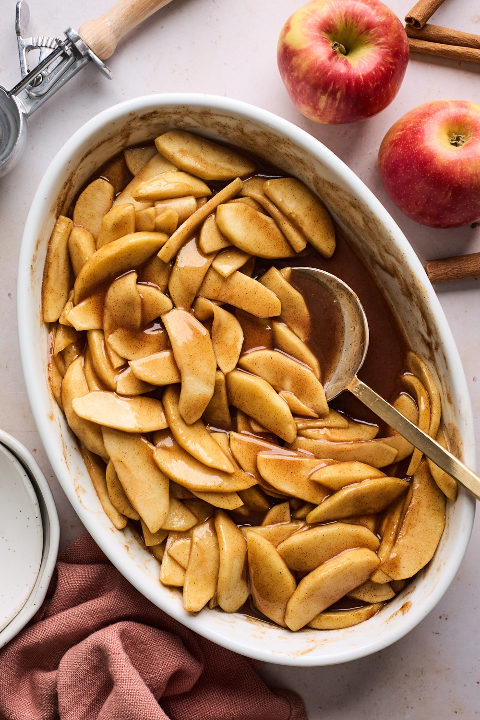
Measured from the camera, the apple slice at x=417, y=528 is 0.397 metres away.
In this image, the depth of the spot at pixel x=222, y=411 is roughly 0.410 metres.
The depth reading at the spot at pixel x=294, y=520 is 0.414 metres.
